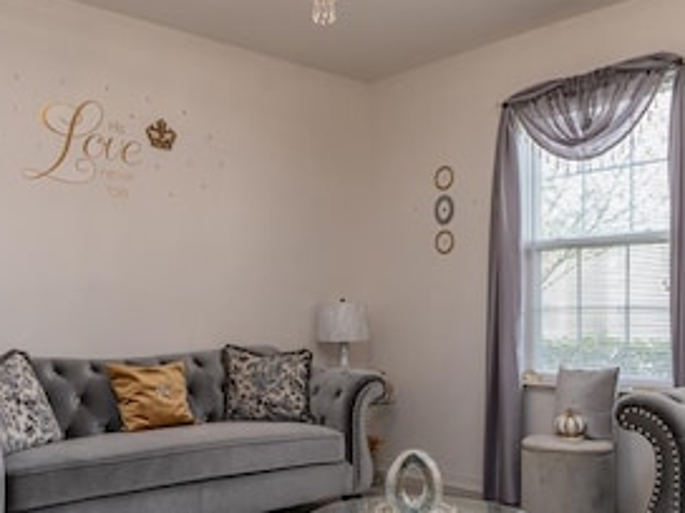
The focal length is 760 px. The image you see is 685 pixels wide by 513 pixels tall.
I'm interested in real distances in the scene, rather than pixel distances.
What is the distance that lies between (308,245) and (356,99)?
109 cm

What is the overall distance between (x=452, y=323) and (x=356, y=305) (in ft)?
2.02

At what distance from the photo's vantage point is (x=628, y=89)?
152 inches

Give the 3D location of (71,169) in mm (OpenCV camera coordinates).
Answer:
(-1390, -431, 3958)

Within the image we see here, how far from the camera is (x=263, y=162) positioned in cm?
482

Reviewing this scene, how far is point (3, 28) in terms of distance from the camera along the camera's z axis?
3783 mm

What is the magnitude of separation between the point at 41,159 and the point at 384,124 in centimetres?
232

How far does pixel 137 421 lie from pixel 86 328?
66 cm

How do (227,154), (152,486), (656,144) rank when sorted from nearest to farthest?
(152,486) < (656,144) < (227,154)

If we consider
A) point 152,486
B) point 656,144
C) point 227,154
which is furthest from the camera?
point 227,154

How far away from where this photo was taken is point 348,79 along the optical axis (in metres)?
5.30

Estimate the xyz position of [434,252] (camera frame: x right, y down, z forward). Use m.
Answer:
(0.58, -0.01, 4.83)

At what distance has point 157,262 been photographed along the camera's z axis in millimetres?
4257

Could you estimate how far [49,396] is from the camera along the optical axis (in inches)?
138

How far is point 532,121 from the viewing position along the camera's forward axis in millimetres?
4269

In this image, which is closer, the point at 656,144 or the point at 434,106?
the point at 656,144

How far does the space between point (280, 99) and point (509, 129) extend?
4.75ft

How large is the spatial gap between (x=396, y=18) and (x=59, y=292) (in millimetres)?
2276

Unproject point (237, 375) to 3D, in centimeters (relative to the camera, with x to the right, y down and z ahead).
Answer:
(-57, 65, 405)

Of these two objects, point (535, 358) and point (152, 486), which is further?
point (535, 358)

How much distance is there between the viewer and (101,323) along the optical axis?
4011 millimetres

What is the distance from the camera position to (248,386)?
4007mm
